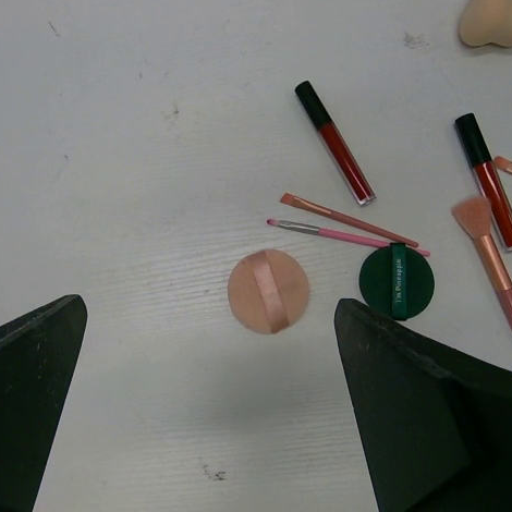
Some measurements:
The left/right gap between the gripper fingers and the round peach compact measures 3.5 cm right.
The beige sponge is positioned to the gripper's right.
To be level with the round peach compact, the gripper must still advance 9.0 cm.
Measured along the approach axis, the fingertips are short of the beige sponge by 23.2 cm.
